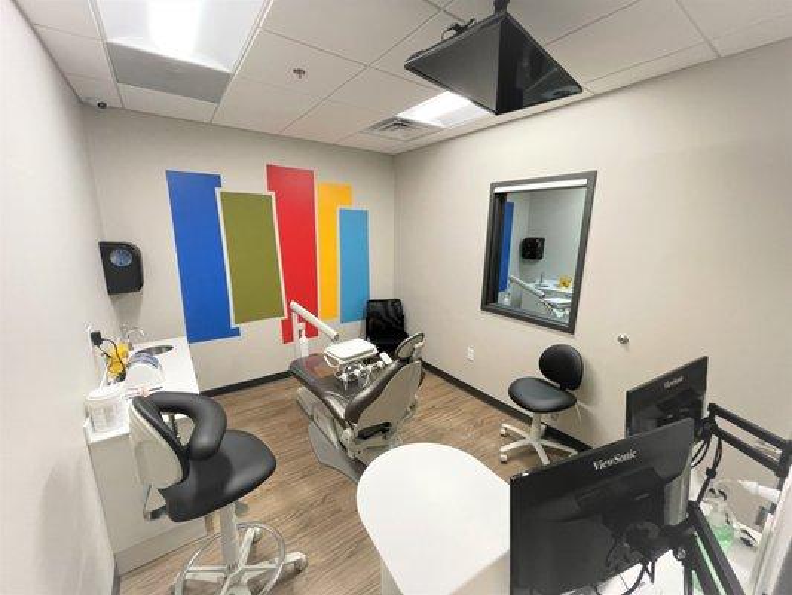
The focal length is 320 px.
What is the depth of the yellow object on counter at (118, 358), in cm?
200.0
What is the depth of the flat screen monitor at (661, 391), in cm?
101.5
